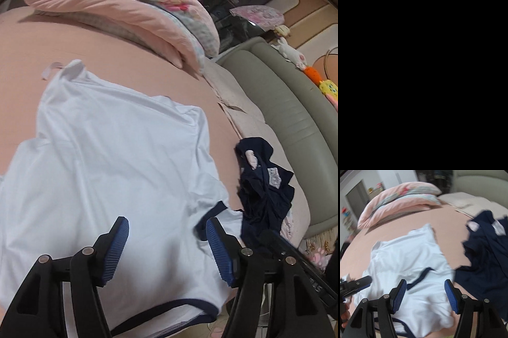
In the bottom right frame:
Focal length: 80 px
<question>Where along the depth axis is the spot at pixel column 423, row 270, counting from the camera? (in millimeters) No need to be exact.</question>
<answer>215 millimetres</answer>
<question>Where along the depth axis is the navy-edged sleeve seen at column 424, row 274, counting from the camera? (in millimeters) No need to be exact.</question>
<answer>207 millimetres</answer>
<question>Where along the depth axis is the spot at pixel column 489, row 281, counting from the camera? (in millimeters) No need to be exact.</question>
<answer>145 millimetres</answer>
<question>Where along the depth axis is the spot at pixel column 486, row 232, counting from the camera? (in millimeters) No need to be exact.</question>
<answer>221 millimetres</answer>
